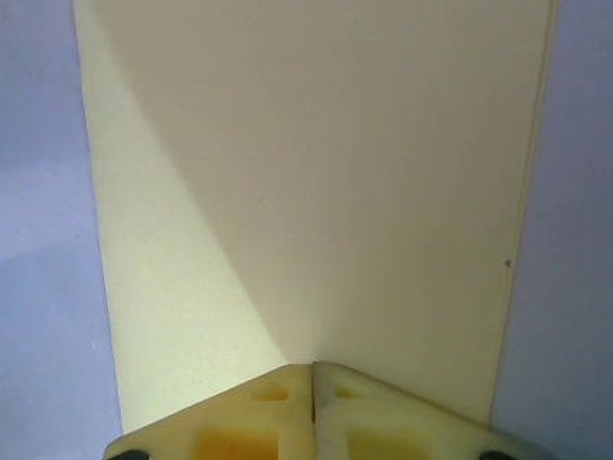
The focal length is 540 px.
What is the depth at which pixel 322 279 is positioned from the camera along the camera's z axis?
88mm

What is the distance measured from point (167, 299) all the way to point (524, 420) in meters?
0.081

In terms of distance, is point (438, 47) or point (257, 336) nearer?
point (438, 47)

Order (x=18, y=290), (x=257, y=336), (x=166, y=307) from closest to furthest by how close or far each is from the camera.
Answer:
(x=257, y=336), (x=166, y=307), (x=18, y=290)

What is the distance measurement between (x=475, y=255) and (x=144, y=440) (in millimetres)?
47

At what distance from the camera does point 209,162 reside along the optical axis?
0.328ft

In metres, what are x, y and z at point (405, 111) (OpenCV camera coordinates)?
(0.013, -0.015, 0.069)

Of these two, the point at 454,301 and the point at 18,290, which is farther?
the point at 18,290

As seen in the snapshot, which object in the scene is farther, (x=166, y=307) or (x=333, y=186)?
(x=166, y=307)

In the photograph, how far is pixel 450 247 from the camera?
70 mm

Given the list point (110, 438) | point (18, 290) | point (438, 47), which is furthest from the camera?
point (18, 290)

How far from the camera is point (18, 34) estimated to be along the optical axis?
5.58 inches

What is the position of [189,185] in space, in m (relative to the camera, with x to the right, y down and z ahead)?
(-0.023, -0.009, 0.106)

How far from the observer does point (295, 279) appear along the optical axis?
93mm

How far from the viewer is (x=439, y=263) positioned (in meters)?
0.072

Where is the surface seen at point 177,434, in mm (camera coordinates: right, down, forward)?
(-16, 26, 69)

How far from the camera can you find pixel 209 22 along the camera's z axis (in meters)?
0.089

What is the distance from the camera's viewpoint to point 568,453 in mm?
67

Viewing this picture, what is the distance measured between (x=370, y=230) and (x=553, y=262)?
0.084 ft

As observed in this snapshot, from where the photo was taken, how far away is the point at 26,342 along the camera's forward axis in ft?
0.688

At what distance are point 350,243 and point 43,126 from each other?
10.6cm

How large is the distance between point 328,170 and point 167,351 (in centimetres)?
7.3
